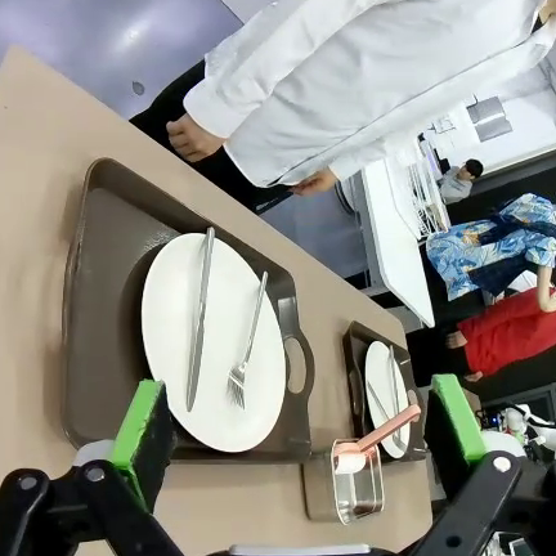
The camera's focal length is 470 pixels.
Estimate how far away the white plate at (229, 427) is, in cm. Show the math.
True span ≈ 25.1 cm
Edges: (186, 234), (240, 450)
Span in the image = √((240 − 186)² + (450 − 234)²) = 223 px
Depth = focal length × true span ÷ span in the image = 470 × 25.1 ÷ 223 = 52.9 cm
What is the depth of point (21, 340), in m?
0.325
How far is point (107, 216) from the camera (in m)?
0.450
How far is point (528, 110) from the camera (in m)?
4.398
